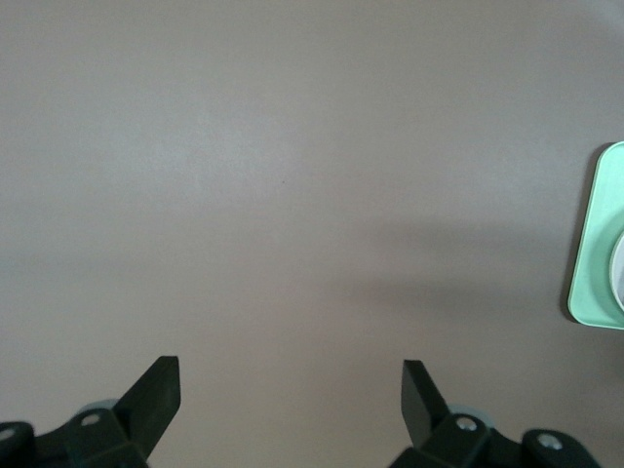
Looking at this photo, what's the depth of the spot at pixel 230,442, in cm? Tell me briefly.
In this image, the depth of the spot at pixel 230,442 is roughly 59.3 cm.
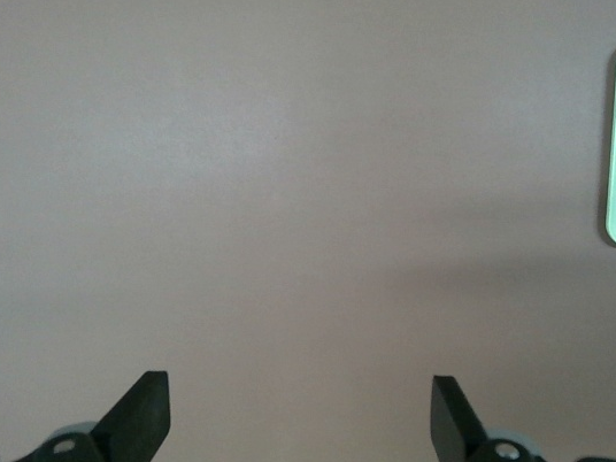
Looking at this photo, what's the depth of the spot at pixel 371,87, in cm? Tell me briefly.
In this image, the depth of the spot at pixel 371,87 is roughly 57.3 cm.
